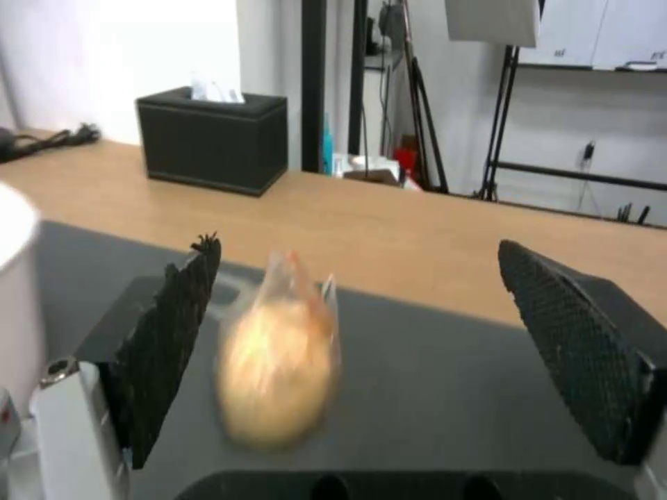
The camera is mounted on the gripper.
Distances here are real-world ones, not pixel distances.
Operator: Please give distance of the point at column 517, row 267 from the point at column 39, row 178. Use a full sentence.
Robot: From the point at column 517, row 267 to the point at column 39, row 178 it is 68.6 centimetres.
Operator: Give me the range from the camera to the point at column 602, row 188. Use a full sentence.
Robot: The scene depth at the point at column 602, row 188 is 244.0 centimetres.
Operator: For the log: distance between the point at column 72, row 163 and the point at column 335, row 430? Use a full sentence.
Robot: The estimated distance from the point at column 335, row 430 to the point at column 72, row 163 is 61.9 centimetres.
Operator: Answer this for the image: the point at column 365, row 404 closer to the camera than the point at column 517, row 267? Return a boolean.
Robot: false
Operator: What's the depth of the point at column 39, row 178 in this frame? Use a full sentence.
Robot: In camera coordinates, the point at column 39, row 178 has a depth of 53.5 centimetres.
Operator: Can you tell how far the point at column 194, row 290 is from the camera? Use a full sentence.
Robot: Measured from the camera, the point at column 194, row 290 is 10.6 centimetres away.
